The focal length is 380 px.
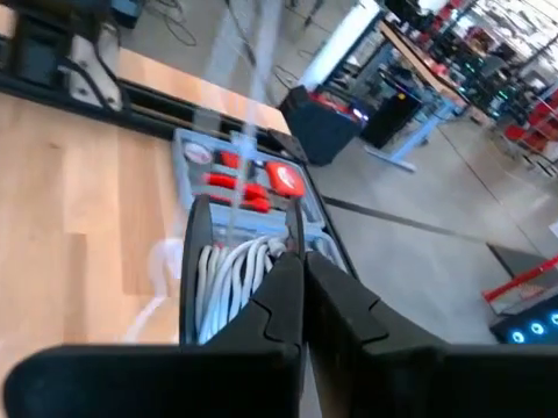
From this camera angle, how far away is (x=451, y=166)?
4.552 meters

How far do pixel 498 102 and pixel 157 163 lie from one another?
3.689 metres

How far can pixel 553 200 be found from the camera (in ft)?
17.646

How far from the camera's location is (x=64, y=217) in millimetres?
324

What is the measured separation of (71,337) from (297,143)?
0.457 m

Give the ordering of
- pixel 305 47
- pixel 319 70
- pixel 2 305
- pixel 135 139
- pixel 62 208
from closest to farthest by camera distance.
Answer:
pixel 2 305 < pixel 62 208 < pixel 135 139 < pixel 319 70 < pixel 305 47

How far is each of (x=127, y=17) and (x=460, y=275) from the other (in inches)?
115.66

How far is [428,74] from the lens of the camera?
2882 mm

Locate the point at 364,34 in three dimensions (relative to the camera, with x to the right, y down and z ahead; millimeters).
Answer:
(504, -1036, 2222)

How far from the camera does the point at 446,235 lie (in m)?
3.086

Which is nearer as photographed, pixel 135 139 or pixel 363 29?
pixel 135 139

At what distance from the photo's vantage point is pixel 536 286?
3064mm

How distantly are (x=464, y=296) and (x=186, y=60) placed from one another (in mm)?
2479

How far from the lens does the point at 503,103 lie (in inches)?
133.25

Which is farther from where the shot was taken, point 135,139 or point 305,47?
point 305,47

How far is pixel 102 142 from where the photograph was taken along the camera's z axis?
410 millimetres

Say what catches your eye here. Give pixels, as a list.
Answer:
- cord (226, 289)

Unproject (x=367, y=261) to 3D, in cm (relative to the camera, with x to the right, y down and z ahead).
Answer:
(50.4, 30.0, 215.4)
